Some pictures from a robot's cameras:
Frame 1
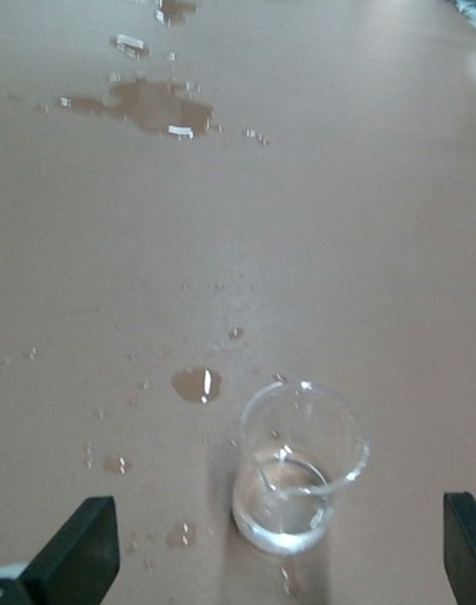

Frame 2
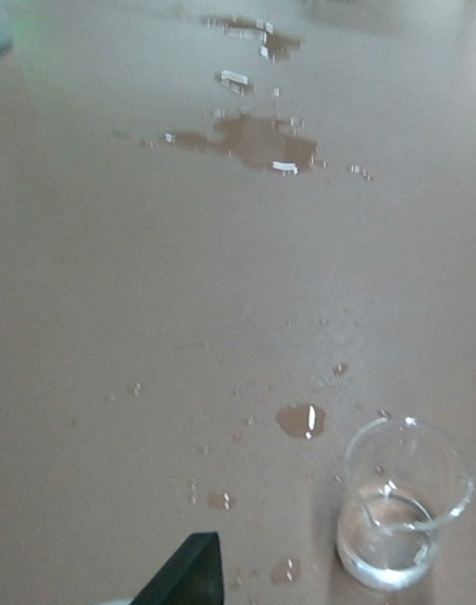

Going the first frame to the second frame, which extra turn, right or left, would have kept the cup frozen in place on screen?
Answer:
Right.
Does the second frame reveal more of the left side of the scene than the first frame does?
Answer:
Yes.
